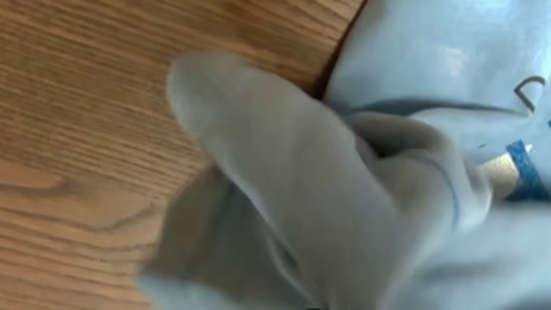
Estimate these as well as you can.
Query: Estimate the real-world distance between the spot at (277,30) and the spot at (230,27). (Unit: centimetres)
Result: approx. 1.9 cm
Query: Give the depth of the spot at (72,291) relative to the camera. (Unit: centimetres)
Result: approx. 26.4 cm
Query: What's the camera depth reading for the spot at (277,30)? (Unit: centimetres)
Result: approx. 20.8 cm
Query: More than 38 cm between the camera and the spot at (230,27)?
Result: no
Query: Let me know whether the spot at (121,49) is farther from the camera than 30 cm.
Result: no
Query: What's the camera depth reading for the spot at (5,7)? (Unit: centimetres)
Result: approx. 21.6 cm
